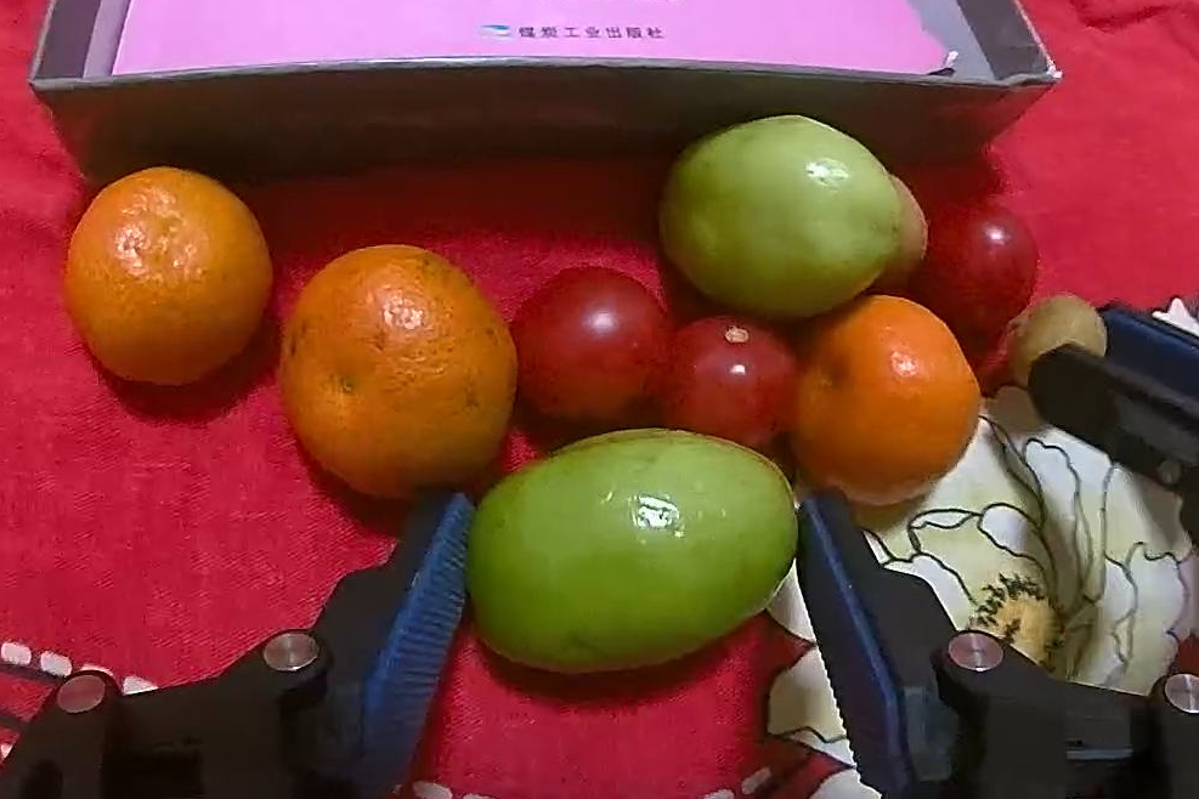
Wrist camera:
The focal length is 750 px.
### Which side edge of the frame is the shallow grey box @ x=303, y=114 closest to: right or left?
left

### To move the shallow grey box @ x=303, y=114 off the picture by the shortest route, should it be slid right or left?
left

